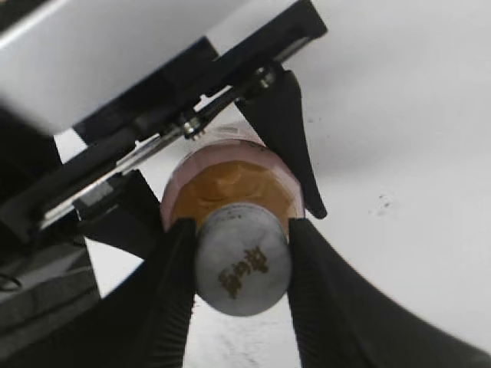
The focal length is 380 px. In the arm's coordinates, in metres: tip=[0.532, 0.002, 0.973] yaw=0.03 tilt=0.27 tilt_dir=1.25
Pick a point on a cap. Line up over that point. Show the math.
Cap: at (243, 261)
Spot straight below the gripper: (243, 248)
Error right in the picture ≈ -0.002 m
Error up in the picture ≈ 0.003 m
Picture right, in the arm's axes = (cos(yaw), sin(yaw)) = (cos(0.03), sin(0.03)) = (1.000, 0.030)
Picture up, in the arm's axes = (-sin(yaw), cos(yaw)) = (-0.030, 1.000)
Move = error right × picture right + error up × picture up = -0.002 × (1.000, 0.030) + 0.003 × (-0.030, 1.000) = (-0.002, 0.003) m
New position = tip + move = (0.532, 0.002) + (-0.002, 0.003) = (0.530, 0.005) m
Distance to move = √((-0.002)² + 0.003²) = 0.004 m
Lined up to begin with (within 0.02 m)? 0.004 < 0.02, so yes
